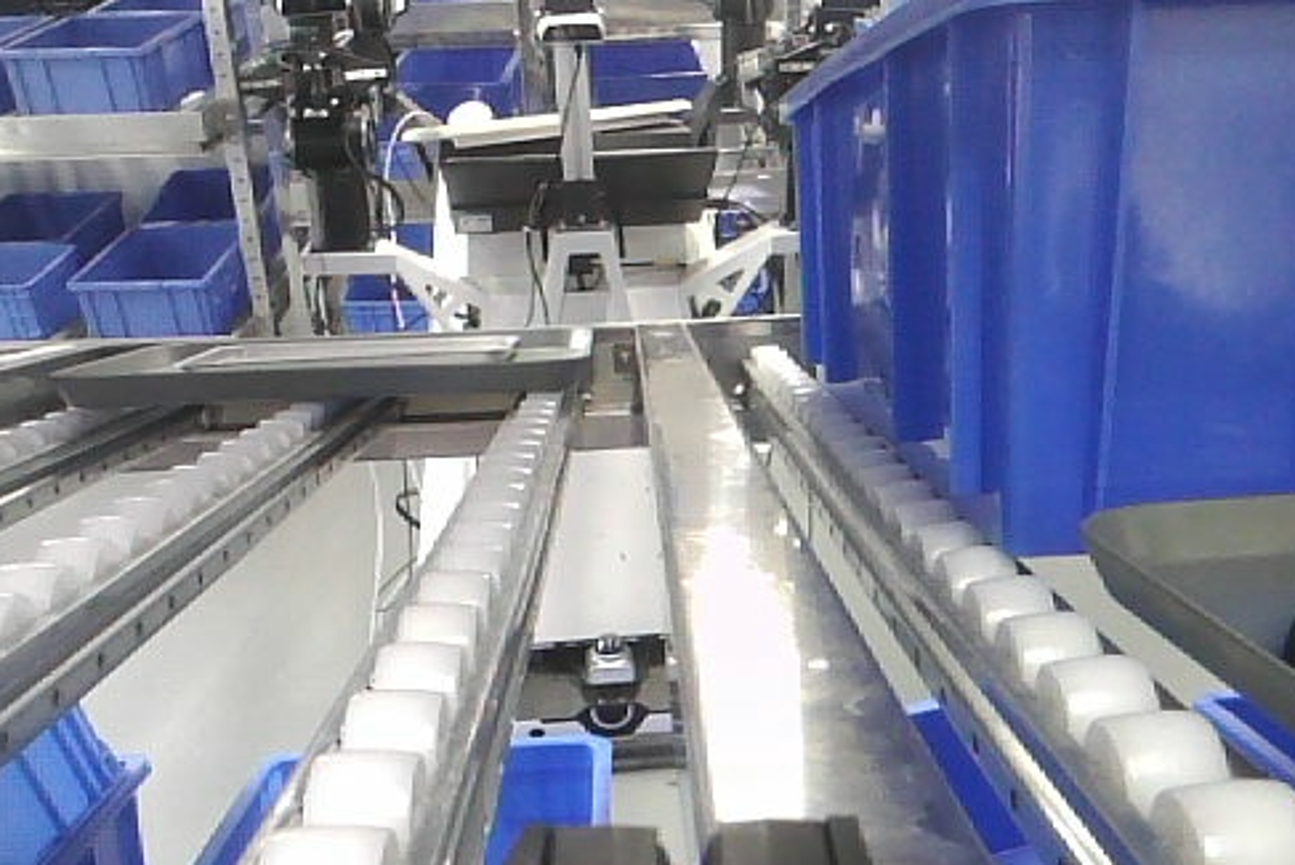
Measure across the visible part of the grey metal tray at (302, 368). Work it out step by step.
True span ≈ 35.6 cm
Edges: (54, 377), (588, 358)
Span in pixels = sqrt((588 - 54)^2 + (377 - 358)^2) = 534 px
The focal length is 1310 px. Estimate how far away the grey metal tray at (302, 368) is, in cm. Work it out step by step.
Distance = focal length * true span / span in pixels = 1310 * 35.6 / 534 = 87.3 cm
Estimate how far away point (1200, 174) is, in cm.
36.4
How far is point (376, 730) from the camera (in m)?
0.302
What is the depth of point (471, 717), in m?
0.338
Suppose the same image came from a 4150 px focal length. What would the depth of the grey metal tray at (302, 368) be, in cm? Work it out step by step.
Distance = focal length * true span / span in pixels = 4150 * 35.6 / 534 = 276.7 cm
